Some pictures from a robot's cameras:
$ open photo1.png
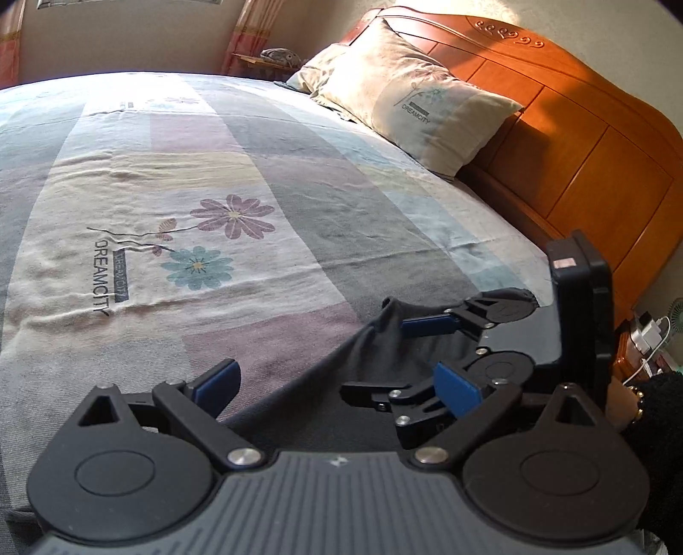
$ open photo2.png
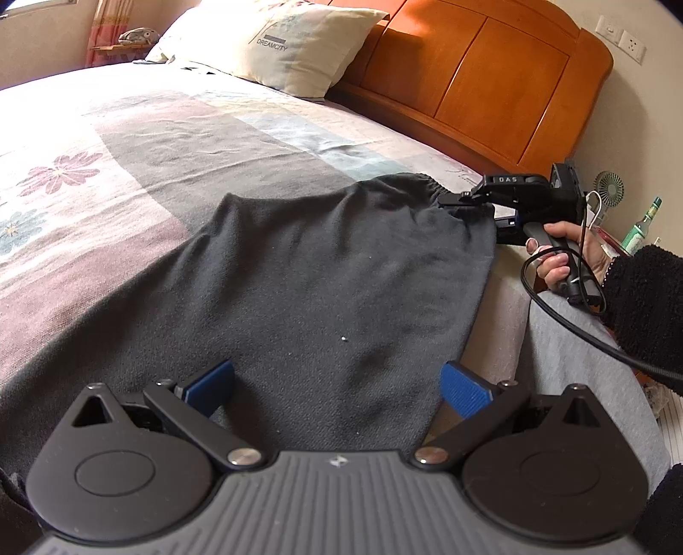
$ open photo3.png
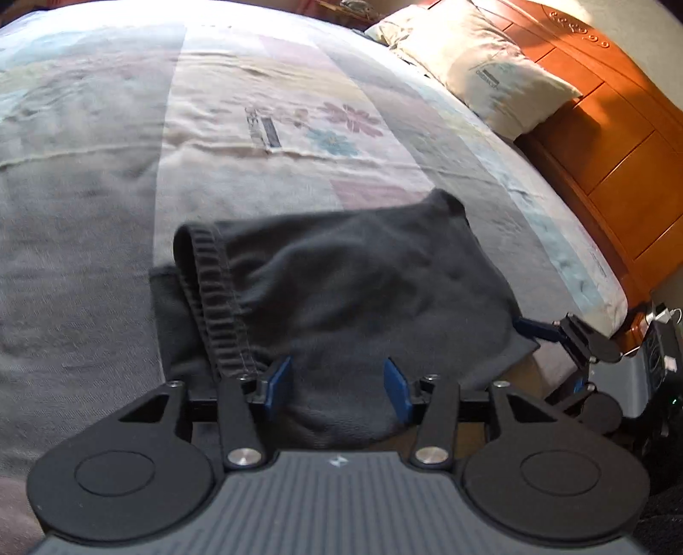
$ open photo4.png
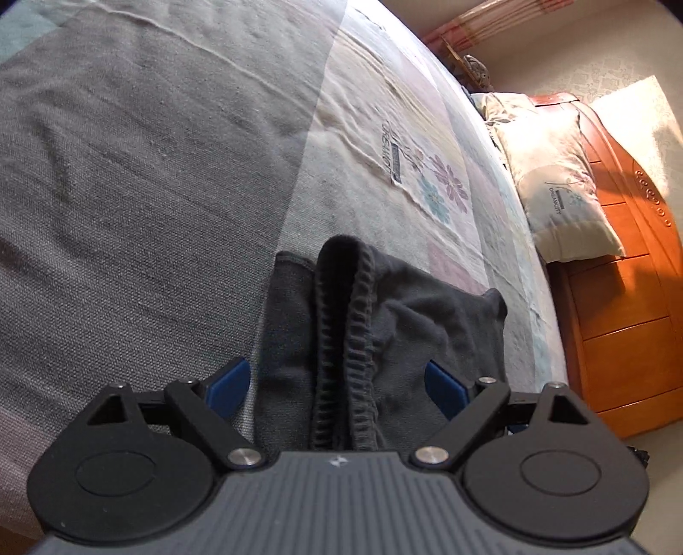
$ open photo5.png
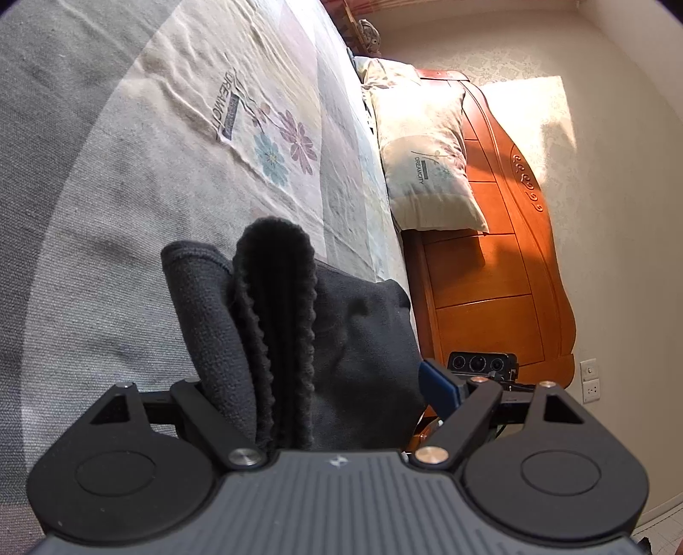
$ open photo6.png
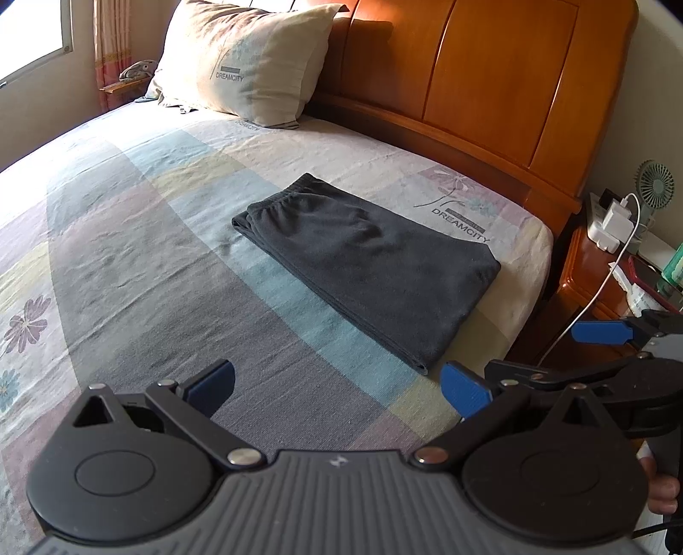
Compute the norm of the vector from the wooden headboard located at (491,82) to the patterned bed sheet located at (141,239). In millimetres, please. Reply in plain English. Estimated: 684 millimetres.
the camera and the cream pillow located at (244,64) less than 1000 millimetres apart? Yes
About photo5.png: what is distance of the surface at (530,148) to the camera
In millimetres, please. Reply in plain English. Depth: 1282 millimetres.
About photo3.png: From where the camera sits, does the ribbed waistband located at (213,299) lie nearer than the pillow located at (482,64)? Yes
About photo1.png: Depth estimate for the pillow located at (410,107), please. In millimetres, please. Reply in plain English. About 831 millimetres from the camera.
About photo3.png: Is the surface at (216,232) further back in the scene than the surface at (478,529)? Yes
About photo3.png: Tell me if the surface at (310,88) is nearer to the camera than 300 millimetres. No
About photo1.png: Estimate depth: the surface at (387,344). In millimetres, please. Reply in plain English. Depth: 294 millimetres.
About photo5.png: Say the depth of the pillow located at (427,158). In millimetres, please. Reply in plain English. Estimated at 1025 millimetres.
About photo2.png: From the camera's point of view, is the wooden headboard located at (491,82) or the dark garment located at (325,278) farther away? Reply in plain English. The farther one is the wooden headboard.
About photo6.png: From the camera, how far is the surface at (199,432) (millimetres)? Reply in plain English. Around 69 millimetres.
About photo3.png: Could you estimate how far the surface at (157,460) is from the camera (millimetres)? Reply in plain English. It's 53 millimetres away.
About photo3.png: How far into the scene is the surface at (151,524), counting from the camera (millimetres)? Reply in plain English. The depth is 35 millimetres.
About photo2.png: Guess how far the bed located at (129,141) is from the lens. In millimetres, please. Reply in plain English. Its depth is about 303 millimetres.
